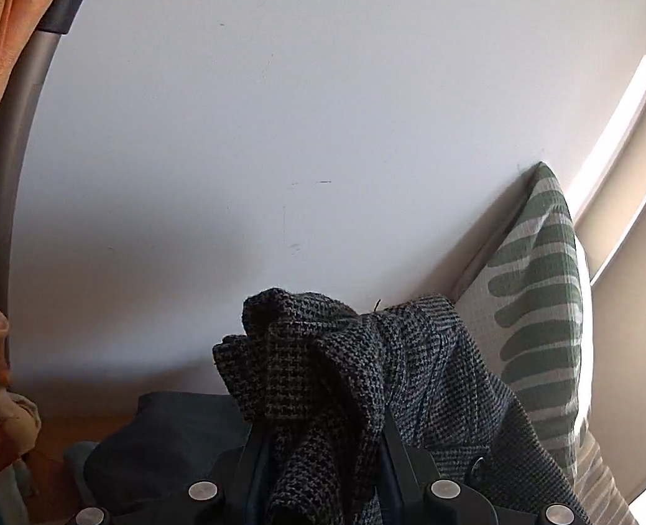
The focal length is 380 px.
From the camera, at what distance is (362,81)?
234 mm

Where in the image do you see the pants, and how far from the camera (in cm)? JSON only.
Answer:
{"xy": [324, 377], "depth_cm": 11.0}

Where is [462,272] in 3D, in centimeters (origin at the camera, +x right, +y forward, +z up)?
(19.9, 52.3, -1.1)

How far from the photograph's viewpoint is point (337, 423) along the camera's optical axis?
0.102 meters

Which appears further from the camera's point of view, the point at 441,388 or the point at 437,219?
the point at 437,219

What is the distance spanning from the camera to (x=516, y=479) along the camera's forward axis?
15.0 centimetres

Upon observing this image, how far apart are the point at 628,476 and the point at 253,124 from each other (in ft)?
4.528

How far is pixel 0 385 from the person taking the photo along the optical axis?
92mm

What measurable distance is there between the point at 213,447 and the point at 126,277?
0.392 feet

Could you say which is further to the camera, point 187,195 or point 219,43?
point 187,195

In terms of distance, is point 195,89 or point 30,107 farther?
point 195,89

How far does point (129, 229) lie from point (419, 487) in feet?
0.637

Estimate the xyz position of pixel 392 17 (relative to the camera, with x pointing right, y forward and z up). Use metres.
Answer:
(0.045, 0.212, 0.164)

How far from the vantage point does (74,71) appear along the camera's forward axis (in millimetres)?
129

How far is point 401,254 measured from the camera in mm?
395

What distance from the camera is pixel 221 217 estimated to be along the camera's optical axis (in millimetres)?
235

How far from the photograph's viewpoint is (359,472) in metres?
0.096

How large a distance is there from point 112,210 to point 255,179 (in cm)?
8.9
